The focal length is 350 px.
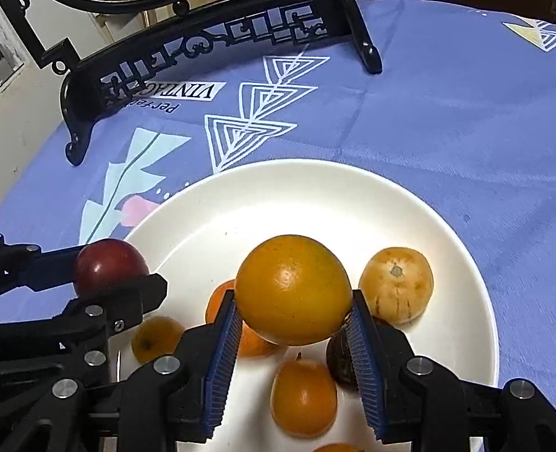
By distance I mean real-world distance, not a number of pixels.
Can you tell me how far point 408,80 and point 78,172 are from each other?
0.391 metres

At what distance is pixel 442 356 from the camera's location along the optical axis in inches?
6.48

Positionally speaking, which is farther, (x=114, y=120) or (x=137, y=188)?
(x=114, y=120)

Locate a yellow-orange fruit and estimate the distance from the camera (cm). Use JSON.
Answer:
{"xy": [293, 291], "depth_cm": 10.0}

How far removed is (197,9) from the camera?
32.7 centimetres

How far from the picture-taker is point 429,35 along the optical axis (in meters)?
0.347

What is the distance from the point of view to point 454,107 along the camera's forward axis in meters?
0.276

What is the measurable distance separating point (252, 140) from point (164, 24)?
0.186 metres

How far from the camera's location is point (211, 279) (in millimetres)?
238

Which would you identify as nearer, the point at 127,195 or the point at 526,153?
the point at 526,153

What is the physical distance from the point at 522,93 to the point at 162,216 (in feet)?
1.136

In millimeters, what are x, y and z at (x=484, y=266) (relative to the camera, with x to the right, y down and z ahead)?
(133, 28, 196)

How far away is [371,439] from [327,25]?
1.335 ft

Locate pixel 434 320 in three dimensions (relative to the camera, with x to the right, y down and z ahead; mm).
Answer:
(87, 53, 176)

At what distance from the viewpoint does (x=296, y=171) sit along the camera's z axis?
0.237m

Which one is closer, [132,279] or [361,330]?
[361,330]

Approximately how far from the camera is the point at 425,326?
17.8 centimetres

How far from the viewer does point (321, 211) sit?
0.235 metres
